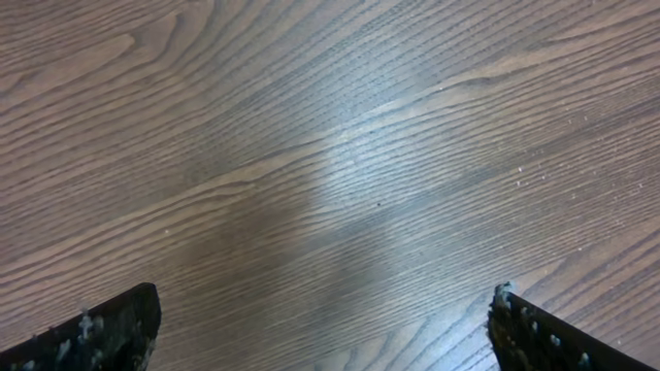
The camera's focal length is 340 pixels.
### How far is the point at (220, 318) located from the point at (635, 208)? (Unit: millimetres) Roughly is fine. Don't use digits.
three hundred thirty-five millimetres

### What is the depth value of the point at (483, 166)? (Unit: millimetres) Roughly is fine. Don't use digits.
two hundred fifty-six millimetres

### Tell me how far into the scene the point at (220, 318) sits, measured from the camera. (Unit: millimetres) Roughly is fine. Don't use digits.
two hundred fifty-four millimetres

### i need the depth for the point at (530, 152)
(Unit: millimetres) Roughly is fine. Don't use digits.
two hundred fifty-six millimetres

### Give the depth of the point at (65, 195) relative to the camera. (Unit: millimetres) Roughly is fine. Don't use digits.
two hundred forty-six millimetres

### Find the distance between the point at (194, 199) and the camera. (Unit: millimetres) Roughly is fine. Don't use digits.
two hundred forty-nine millimetres

